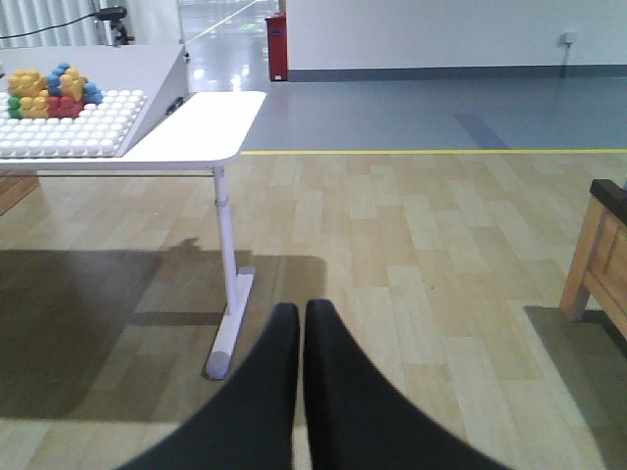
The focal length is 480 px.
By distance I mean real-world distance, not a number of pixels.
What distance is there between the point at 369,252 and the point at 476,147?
144.3 centimetres

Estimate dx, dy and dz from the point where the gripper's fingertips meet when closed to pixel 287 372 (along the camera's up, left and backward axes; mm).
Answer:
(-3, 4, 17)

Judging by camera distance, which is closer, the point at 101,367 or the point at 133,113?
the point at 133,113

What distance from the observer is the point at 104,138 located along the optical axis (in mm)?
1014

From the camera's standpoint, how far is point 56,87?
105.5 centimetres

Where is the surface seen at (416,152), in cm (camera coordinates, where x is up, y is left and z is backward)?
(37.6, -68.3, -291.4)

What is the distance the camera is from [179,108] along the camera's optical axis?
4.233 feet

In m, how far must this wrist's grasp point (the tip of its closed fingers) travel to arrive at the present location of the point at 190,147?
1.00

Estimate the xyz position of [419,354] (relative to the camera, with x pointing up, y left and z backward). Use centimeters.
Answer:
(-39.2, -32.7, -136.6)

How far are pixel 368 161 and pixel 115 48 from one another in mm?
1739

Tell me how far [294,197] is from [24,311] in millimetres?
1222

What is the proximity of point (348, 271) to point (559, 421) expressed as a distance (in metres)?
0.78

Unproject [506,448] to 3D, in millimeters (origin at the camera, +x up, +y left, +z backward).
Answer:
(-529, -458, -1108)

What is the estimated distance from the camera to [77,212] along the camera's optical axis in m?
2.30

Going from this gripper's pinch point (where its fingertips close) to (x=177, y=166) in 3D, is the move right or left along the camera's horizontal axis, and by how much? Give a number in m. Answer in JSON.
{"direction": "left", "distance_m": 0.264}

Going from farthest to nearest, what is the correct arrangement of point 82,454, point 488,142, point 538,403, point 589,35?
point 589,35 > point 488,142 > point 538,403 > point 82,454

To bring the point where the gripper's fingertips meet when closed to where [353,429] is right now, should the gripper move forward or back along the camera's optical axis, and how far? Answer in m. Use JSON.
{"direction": "back", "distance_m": 0.041}

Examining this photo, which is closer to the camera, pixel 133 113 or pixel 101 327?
pixel 133 113

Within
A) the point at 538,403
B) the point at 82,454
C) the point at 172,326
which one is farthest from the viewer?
the point at 172,326

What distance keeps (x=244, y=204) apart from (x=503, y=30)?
334.9 centimetres

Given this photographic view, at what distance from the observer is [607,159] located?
2731 millimetres

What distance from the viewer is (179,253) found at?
6.350 ft

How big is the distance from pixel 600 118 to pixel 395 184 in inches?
74.94

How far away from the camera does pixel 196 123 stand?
118.6 centimetres

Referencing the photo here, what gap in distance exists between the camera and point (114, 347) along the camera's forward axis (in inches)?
58.27

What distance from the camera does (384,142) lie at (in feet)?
10.07

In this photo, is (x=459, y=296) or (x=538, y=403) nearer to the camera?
(x=538, y=403)
